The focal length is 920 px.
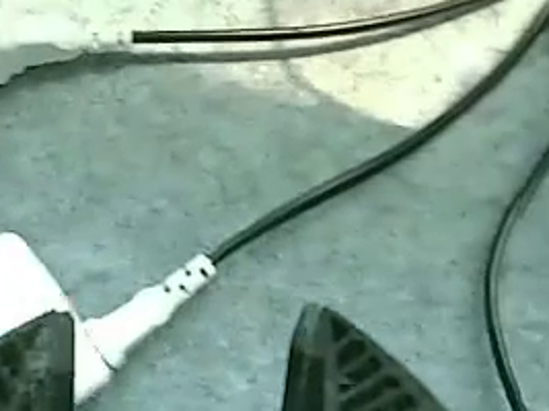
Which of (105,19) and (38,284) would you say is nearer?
(38,284)

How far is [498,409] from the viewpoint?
266 mm

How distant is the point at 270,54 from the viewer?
27.9cm

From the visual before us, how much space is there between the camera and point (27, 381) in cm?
11.2

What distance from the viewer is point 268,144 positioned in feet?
0.900

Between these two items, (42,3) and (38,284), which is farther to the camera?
(42,3)

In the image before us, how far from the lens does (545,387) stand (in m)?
0.267

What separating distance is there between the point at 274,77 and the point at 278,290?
6.3 cm

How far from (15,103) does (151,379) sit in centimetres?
9.1

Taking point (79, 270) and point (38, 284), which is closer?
point (38, 284)

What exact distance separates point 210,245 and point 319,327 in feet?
0.473

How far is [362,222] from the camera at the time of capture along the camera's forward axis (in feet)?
0.893

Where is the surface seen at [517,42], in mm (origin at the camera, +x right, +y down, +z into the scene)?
(70, -48, 283)

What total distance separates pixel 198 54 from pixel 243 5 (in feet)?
0.068

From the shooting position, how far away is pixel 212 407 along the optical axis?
261 mm

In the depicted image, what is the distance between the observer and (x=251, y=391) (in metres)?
0.263

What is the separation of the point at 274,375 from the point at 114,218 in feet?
0.209

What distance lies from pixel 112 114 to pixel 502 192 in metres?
0.115

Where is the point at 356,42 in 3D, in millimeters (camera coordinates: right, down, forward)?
(24, -49, 281)

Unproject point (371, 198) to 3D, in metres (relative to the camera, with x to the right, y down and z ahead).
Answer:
(0.027, -0.002, 0.274)

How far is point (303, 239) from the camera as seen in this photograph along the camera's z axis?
0.271 m
